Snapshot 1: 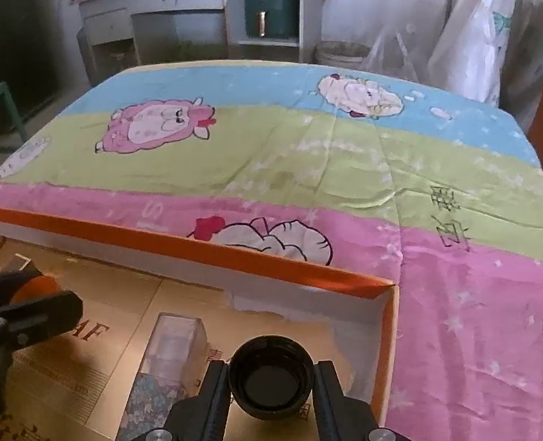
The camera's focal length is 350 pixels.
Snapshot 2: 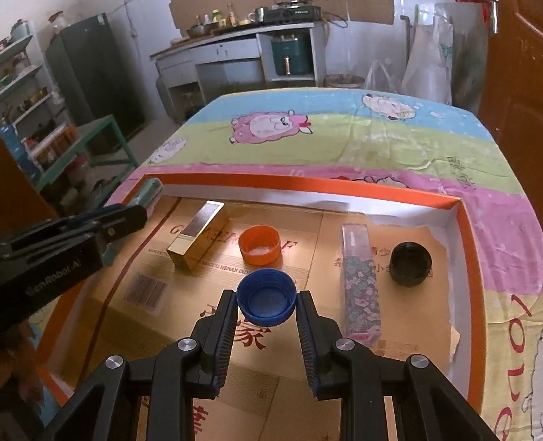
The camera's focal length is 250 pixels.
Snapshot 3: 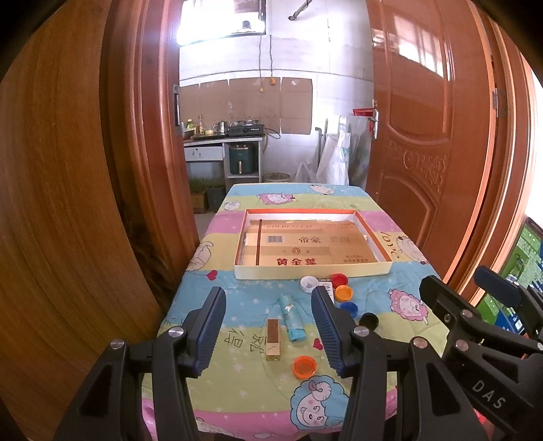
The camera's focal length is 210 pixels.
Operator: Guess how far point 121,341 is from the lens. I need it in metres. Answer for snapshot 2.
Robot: around 0.142m
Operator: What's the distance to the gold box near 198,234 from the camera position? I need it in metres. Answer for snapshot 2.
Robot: around 0.179m
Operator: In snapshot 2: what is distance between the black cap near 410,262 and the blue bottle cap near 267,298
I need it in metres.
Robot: around 0.098m
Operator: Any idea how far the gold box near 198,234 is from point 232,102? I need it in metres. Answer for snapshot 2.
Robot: around 0.352m
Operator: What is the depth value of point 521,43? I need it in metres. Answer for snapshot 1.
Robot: around 0.953m
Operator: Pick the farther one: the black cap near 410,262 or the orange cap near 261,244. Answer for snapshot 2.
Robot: the orange cap
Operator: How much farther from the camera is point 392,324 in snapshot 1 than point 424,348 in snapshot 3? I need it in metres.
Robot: 0.061m
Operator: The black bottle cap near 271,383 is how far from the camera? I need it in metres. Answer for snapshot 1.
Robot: around 0.114m
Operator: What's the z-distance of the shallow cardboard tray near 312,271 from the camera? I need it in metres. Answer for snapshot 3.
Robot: around 0.354m
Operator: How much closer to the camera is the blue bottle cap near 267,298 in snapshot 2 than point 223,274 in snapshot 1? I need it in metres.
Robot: 0.037m
